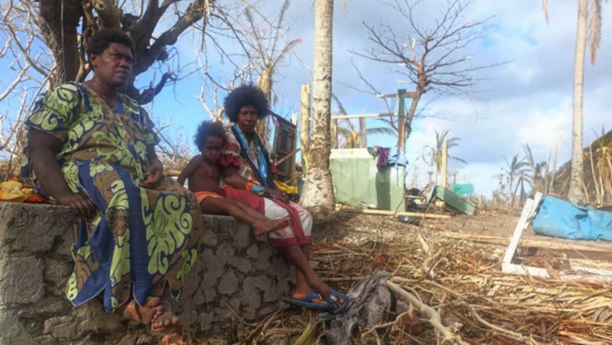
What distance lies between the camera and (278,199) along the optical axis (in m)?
3.69

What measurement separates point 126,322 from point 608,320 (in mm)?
3687

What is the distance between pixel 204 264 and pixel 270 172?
4.19 ft

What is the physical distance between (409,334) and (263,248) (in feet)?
4.23

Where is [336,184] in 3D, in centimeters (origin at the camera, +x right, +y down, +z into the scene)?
(76, 30, 1174)

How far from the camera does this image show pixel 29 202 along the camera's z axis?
2369mm

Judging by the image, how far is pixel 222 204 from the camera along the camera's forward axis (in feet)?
11.0

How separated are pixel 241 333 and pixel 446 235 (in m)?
4.69

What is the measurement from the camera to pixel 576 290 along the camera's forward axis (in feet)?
14.0

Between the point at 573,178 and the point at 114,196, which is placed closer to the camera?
the point at 114,196

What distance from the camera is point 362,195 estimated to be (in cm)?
1123

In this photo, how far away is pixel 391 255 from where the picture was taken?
15.8ft

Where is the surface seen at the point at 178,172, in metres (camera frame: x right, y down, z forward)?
(-2.25, 0.00, 8.14)

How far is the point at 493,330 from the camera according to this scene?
3506mm

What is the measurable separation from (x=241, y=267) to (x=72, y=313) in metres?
1.35

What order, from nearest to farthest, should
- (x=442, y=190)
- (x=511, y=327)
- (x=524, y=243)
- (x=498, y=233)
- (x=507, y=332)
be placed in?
1. (x=507, y=332)
2. (x=511, y=327)
3. (x=524, y=243)
4. (x=498, y=233)
5. (x=442, y=190)

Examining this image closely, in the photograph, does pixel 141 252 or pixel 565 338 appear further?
pixel 565 338

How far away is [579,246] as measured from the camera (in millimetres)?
6898

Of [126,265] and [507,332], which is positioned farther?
[507,332]

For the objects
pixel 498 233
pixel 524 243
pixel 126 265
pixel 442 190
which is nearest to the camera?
pixel 126 265

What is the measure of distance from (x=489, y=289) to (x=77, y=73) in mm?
5396

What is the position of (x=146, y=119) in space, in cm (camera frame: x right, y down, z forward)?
(-105, -34, 304)

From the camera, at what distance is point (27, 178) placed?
2.49 metres
